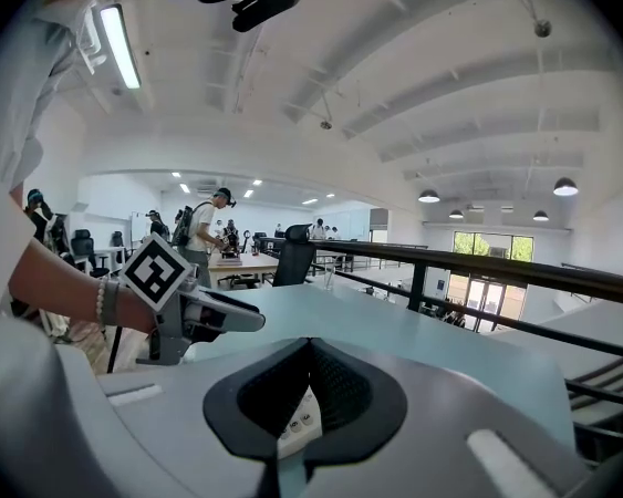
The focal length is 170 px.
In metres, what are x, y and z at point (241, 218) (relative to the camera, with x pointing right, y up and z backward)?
(-2.318, 1.033, -5.288)

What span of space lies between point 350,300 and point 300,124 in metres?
3.833

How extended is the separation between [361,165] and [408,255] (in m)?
4.374

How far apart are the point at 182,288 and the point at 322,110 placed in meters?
3.862

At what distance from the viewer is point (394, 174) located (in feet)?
16.506

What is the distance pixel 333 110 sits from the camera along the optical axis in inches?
114.00

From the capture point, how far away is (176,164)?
2319 mm

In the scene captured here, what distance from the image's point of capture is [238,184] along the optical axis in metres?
5.105

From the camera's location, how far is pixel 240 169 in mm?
2906

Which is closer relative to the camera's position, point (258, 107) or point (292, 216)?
point (258, 107)

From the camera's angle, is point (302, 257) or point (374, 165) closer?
point (302, 257)

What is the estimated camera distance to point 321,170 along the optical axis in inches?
147.69

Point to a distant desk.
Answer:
[243,267]

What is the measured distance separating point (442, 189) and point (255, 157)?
20.455ft

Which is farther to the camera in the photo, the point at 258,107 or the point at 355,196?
the point at 355,196

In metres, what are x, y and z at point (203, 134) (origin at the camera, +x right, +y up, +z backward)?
(-2.007, 2.177, -2.463)

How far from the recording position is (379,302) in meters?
0.759

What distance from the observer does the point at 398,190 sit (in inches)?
205.37
